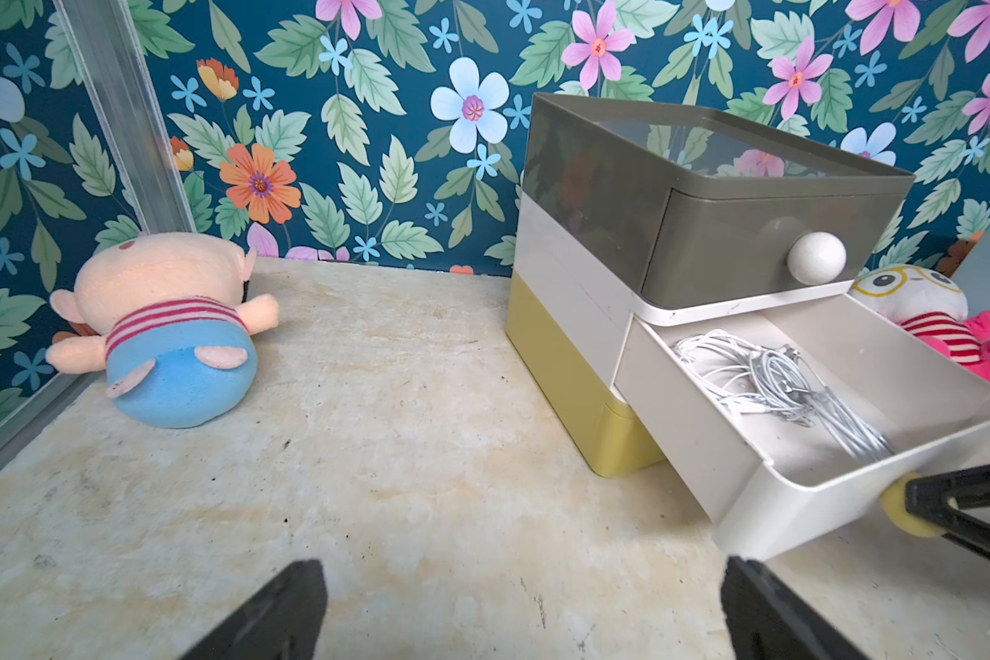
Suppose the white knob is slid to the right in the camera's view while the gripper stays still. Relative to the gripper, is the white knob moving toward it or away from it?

away from it

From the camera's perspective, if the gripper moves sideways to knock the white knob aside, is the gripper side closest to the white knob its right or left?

right

